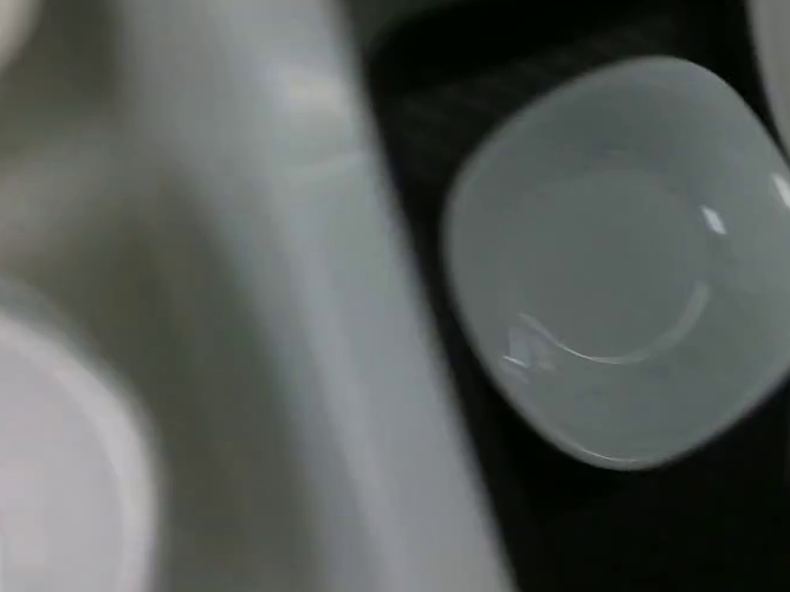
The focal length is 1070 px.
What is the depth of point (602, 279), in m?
0.357
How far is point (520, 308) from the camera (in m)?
0.343
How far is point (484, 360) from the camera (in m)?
0.331
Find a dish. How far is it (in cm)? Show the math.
Position in the image: (638, 262)
Edge pixels: (532, 105), (734, 420)
Size in pixels = √((734 − 532)² + (420 − 105)²) = 374 px
Actual size ≈ 12.2 cm
Depth = focal length × actual size ÷ size in pixels = 1070 × 12.2 ÷ 374 = 34.9 cm
